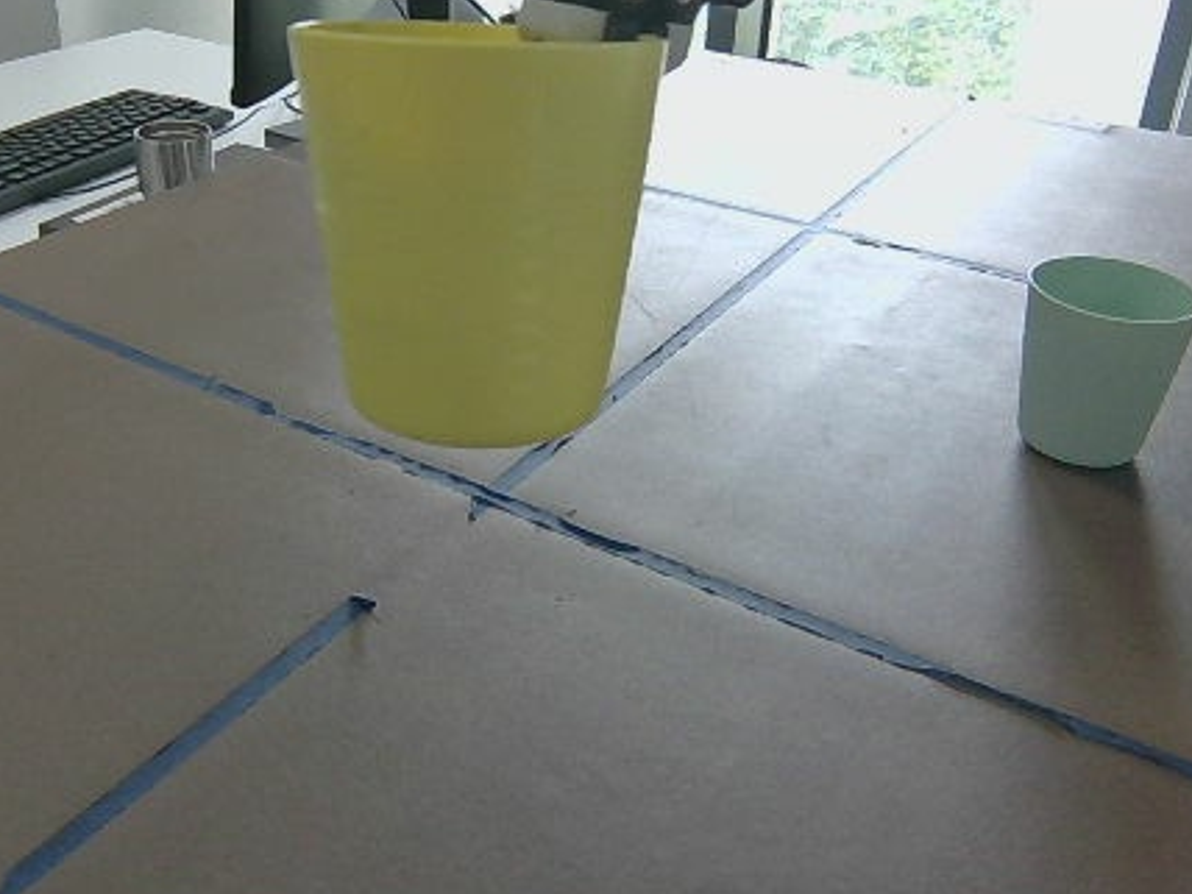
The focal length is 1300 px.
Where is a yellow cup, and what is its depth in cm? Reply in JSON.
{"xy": [474, 149], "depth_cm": 29.0}
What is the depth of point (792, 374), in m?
0.695
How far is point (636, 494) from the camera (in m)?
0.586
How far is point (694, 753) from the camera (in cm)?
44.4
